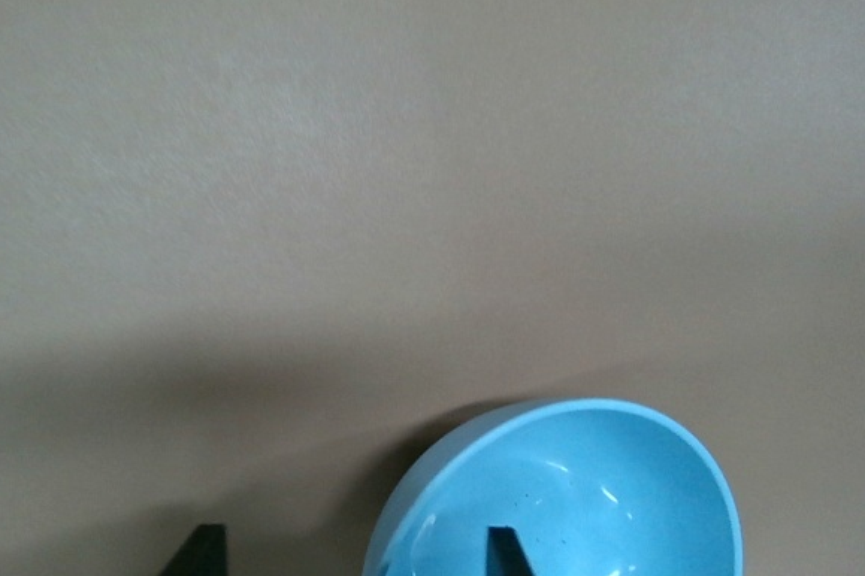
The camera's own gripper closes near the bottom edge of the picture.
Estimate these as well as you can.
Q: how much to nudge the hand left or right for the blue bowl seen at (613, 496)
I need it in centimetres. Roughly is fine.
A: 9 centimetres right
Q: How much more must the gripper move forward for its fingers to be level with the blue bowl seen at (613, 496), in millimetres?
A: approx. 53 millimetres
